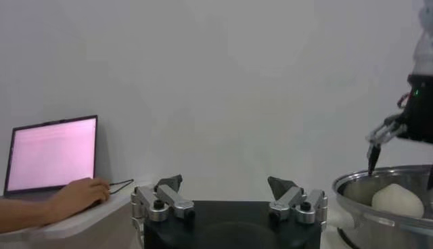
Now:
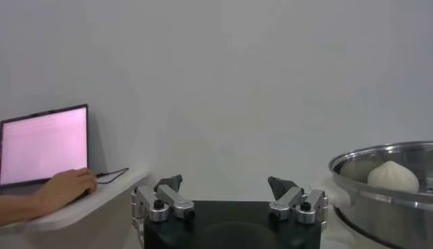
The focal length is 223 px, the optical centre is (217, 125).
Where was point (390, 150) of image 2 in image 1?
[393, 173]
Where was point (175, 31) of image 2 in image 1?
[186, 49]
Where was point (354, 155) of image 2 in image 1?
[357, 176]
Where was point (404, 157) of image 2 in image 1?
[408, 180]
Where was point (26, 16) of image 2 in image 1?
[46, 30]
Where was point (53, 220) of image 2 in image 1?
[60, 229]
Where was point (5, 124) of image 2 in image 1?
[16, 132]
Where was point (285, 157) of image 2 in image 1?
[289, 175]
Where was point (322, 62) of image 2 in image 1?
[327, 83]
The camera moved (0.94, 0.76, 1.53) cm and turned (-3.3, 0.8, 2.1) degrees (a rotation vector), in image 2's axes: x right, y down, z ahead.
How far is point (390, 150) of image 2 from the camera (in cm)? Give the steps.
Same point in image 1: (393, 173)
Lens distortion: small
With the camera's turn undone = (393, 173) rotated by (3.3, -0.8, -2.1) degrees = (388, 153)
Parallax in y = 153 - 150 = 3 px, too small to triangulate
Depth: about 43.8 cm
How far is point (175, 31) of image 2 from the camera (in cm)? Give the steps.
Same point in image 1: (186, 49)
Lens distortion: small
With the camera's turn undone = (186, 49) rotated by (3.3, -0.8, -2.1) degrees = (179, 35)
Parallax in x = 179 - 175 = 4 px, too small to triangulate
Depth: about 67.0 cm
